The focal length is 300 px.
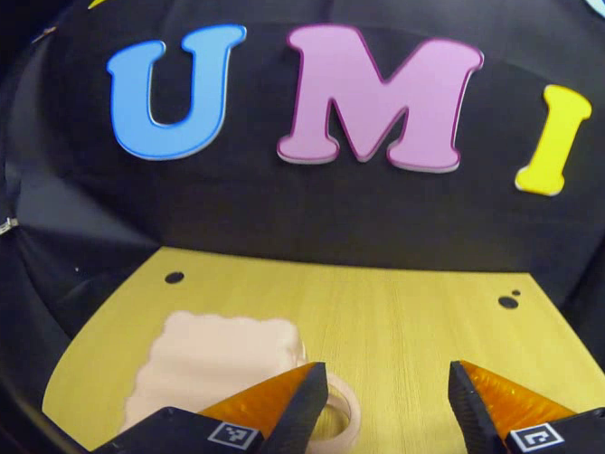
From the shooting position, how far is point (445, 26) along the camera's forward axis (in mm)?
338

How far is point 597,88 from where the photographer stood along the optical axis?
0.906ft

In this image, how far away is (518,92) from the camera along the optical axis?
36.0 cm

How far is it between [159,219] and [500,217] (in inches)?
33.75

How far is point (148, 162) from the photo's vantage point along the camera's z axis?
0.602 meters

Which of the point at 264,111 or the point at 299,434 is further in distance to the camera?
the point at 264,111

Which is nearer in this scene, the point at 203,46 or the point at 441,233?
the point at 203,46

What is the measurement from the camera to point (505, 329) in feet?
1.577

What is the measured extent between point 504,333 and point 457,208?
33.7 centimetres

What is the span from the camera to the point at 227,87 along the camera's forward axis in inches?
18.55

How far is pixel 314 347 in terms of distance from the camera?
20.07 inches

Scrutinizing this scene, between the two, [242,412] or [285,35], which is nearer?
[242,412]

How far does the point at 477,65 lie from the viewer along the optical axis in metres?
0.357

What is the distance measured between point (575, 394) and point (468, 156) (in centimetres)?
58.9

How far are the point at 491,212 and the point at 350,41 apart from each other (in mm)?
486

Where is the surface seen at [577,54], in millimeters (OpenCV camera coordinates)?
(462, -393, 256)

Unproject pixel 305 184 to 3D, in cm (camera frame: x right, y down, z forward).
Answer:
(0.3, -9.7, 57.9)

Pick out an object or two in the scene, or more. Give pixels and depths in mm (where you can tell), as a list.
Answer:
- black cloth wall (392, 212): 589 mm
- pink suitcase (211, 366)
- pale wooden counter (401, 330): 532 mm
